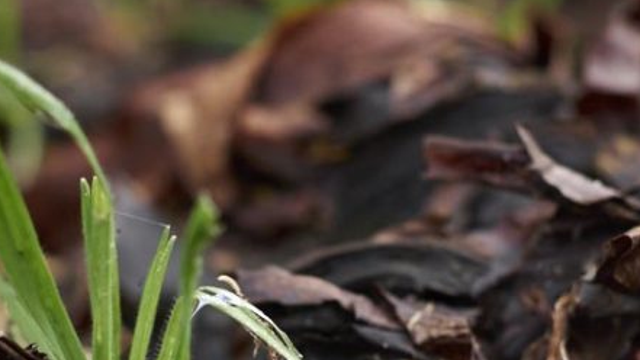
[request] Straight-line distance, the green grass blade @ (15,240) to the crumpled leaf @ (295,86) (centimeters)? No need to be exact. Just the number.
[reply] 15
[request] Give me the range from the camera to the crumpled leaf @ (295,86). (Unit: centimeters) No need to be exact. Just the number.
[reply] 40
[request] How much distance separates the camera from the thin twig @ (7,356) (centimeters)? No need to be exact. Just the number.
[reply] 25
